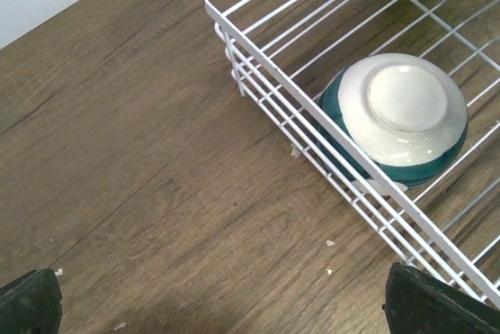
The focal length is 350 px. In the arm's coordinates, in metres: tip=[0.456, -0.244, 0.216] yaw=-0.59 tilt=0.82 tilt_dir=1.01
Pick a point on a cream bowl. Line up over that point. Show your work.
Cream bowl: at (401, 112)
Going straight down, the gripper lands at: (231, 298)
Offset right in the image ≈ 0.122 m
Offset up in the image ≈ 0.119 m
Image right, in the arm's axes = (cos(yaw), sin(yaw)) = (cos(-0.59), sin(-0.59)) = (0.831, -0.556)
Image up, in the arm's axes = (-sin(yaw), cos(yaw)) = (0.556, 0.831)
Move = offset right × image right + offset up × image up = 0.122 × (0.831, -0.556) + 0.119 × (0.556, 0.831) = (0.168, 0.031) m
Target = tip + move = (0.456, -0.244) + (0.168, 0.031) = (0.624, -0.213) m
Length of the move = √(0.168² + 0.031²) = 0.171 m
Lined up already (within 0.02 m)? 0.171 ≥ 0.02, so no
